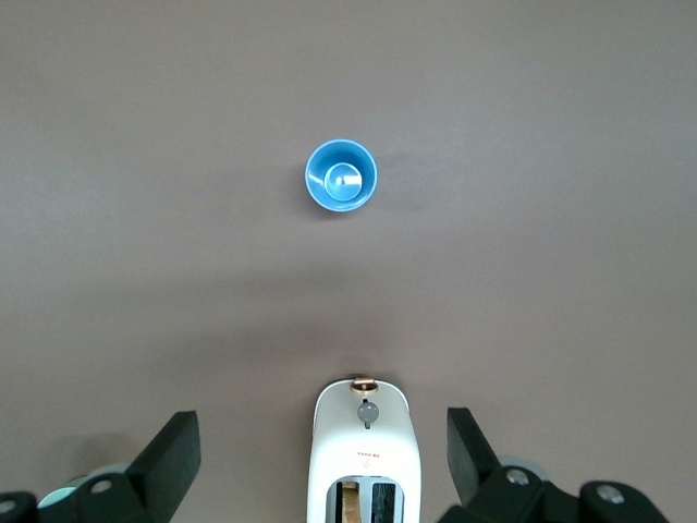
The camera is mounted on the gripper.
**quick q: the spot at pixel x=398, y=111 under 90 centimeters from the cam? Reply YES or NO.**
YES

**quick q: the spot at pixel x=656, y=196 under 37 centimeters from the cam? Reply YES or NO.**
NO

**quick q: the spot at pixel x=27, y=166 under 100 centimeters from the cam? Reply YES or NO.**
YES

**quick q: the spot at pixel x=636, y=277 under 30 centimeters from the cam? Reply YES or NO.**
NO

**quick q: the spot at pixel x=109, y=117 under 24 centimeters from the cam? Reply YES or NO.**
NO

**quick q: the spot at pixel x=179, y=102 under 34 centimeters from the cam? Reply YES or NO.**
NO

